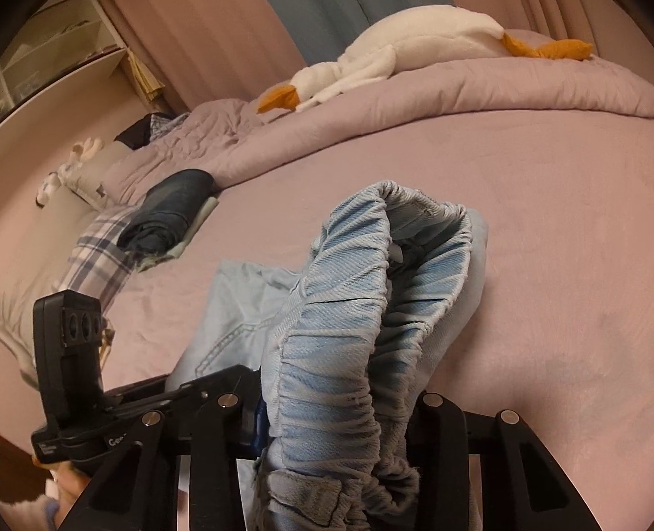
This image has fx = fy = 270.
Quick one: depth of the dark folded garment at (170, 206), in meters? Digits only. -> 0.473
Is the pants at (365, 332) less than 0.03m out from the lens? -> no
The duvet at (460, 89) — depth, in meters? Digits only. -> 0.328
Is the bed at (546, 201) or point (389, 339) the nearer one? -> point (389, 339)
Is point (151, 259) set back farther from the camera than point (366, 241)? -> yes
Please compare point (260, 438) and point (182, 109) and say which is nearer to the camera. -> point (260, 438)
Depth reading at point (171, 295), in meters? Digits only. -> 0.377
